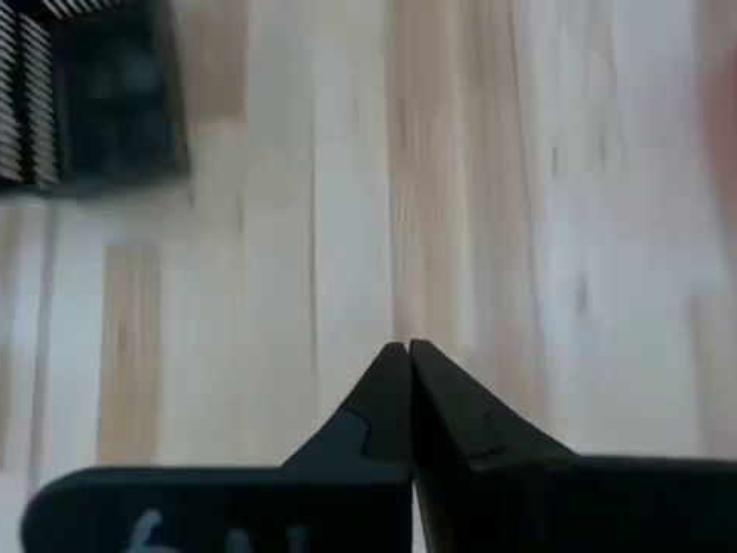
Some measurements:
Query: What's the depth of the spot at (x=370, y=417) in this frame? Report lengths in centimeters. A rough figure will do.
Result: 7 centimeters.
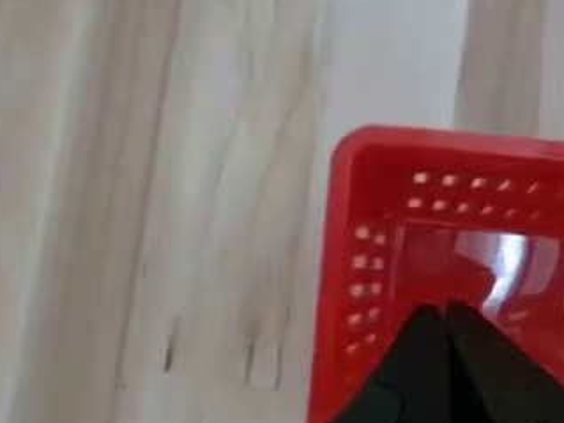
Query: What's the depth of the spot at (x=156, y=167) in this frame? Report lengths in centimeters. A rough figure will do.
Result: 20 centimeters.
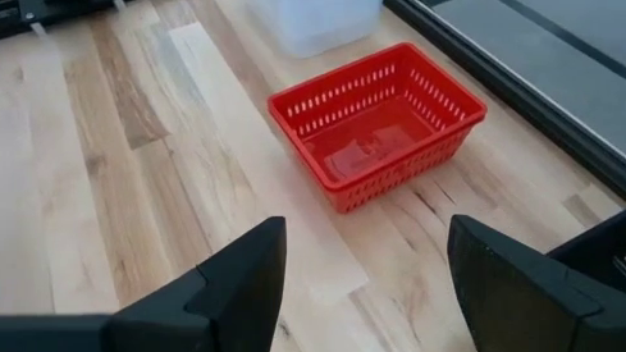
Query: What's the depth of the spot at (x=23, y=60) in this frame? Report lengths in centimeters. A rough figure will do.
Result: 53 centimeters.
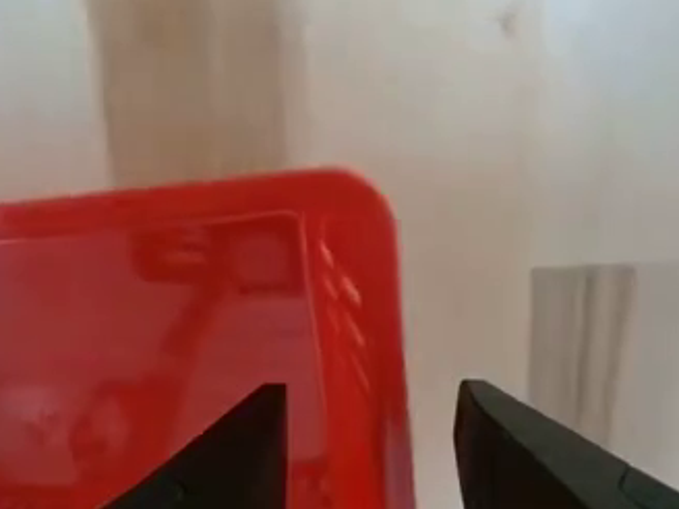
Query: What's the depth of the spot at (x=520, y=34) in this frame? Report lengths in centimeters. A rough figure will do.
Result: 14 centimeters.
